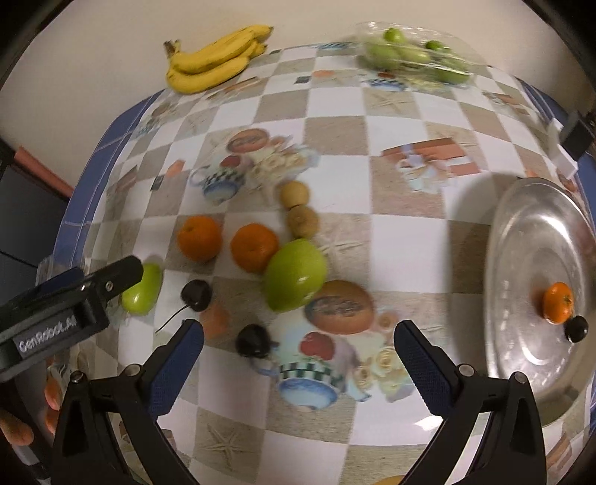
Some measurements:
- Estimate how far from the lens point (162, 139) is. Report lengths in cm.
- 28.7 centimeters
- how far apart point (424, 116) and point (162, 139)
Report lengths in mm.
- 374 millimeters
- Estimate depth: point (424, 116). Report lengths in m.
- 0.193 meters
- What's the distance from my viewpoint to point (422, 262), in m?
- 0.158 meters
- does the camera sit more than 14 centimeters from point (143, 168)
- yes
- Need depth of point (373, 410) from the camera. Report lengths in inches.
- 5.3 inches
